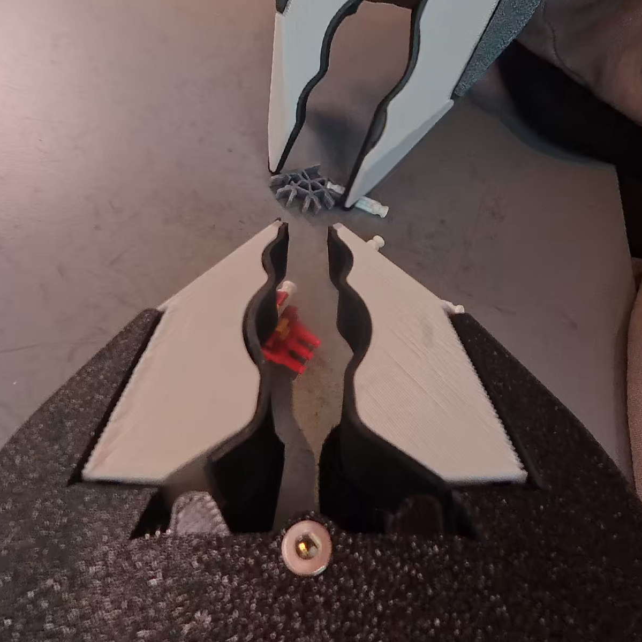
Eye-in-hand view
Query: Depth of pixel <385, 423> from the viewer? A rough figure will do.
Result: 7 cm
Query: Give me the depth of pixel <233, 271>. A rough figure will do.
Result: 11 cm
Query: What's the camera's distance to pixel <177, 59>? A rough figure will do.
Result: 21 cm
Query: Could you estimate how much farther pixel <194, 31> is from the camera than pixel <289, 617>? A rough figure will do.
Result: 17 cm
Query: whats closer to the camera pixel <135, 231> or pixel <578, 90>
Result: pixel <135, 231>
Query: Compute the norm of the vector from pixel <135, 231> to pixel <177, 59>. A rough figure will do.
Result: 10 cm
